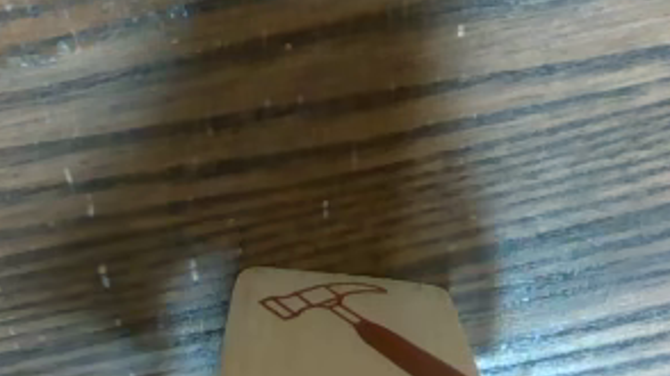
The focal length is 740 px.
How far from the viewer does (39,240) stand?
4.03 inches

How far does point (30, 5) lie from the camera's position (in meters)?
0.092

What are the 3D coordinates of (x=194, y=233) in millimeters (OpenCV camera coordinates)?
(-20, 6, 103)

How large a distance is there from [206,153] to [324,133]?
16 mm

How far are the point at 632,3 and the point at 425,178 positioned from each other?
3.5 centimetres

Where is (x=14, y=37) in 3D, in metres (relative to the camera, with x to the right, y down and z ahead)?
(-0.041, -0.019, 0.093)

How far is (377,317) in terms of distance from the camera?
0.094 metres

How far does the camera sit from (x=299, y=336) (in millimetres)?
89

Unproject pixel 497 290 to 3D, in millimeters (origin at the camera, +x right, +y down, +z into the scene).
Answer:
(23, 15, 107)

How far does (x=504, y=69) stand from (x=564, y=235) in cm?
2.5

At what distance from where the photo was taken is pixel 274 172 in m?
0.100

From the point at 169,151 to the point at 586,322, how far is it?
0.064m

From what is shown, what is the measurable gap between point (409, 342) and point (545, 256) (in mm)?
27

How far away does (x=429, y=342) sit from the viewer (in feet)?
0.297

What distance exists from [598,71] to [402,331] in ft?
0.138

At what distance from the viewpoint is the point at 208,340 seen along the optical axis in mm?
108

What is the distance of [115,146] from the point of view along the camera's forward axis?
0.323 feet

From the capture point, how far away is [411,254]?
105 mm
